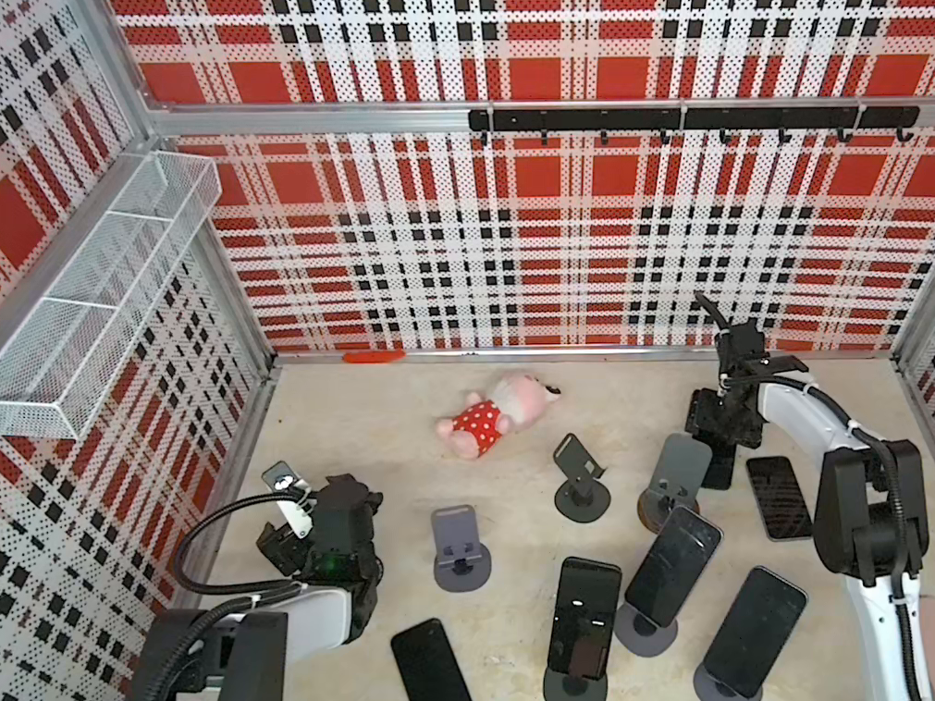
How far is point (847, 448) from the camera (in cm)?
67.9
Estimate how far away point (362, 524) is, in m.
0.742
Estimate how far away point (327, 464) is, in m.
1.087
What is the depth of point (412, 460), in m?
1.082
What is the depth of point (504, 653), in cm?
88.9
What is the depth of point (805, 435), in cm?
73.8
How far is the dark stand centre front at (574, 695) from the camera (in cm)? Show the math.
Real size ~ 8.6 cm
Endpoints: (540, 690), (607, 700)
Apparent size = sqrt((607 - 540)**2 + (700 - 690)**2) = 68 px
Focal length ~ 680 px
Depth = focal length * real size / apparent size = 680 * 8.6 / 68 = 86.0 cm
